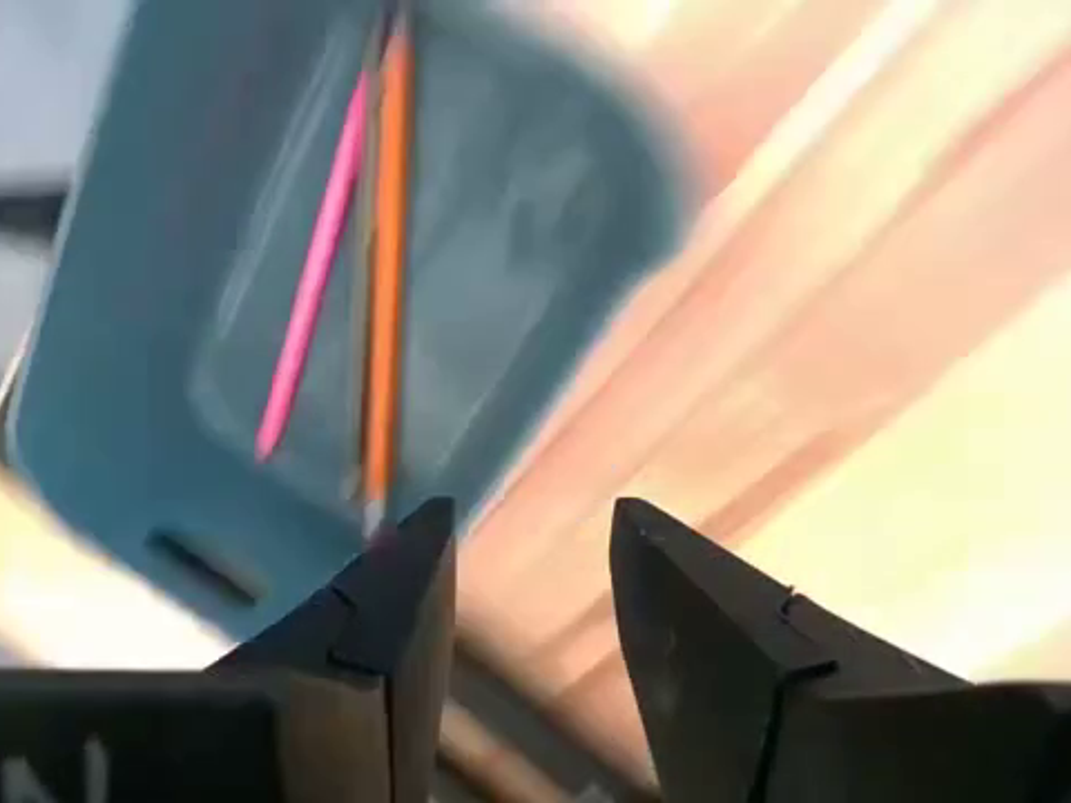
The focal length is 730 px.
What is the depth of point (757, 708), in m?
0.061
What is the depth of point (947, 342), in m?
0.227
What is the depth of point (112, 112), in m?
0.189
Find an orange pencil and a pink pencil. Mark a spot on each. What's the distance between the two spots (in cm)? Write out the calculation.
Orange pencil: pixel (387, 246), depth ~ 25.4 cm
Pink pencil: pixel (313, 266), depth ~ 26.6 cm
Gap in the image plane ~ 2.9 cm
Depth gap = 26.6 - 25.4 = 1.2 cm
Distance = sqrt(gap in the image plane**2 + depth gap**2) = sqrt(2.9**2 + 1.2**2) = 3.1 cm
